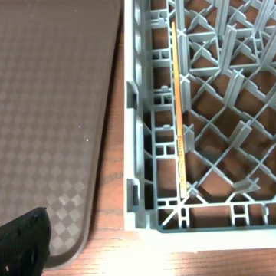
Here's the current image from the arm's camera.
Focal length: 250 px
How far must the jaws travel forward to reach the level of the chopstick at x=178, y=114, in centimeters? roughly 22.2 centimeters
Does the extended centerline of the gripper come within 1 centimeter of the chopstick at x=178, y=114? no
